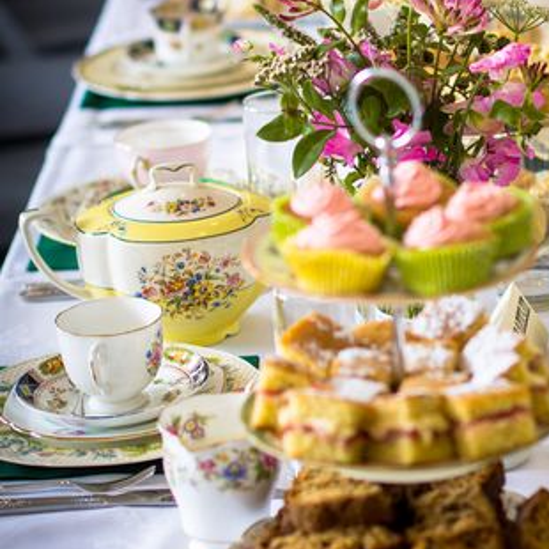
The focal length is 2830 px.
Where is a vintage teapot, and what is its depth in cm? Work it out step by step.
Location: (167, 250)
Endpoints: (22, 231), (264, 287)
Size in the image = sqrt((264 - 22)^2 + (287 - 231)^2) = 248 px
Real size: about 20.0 cm
Distance = focal length * real size / size in the image = 2830 * 20.0 / 248 = 228.2 cm
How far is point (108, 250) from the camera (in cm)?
227.4
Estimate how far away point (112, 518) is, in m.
2.027
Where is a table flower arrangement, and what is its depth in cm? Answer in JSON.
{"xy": [413, 45], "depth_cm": 214.1}
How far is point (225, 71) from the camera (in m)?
3.026
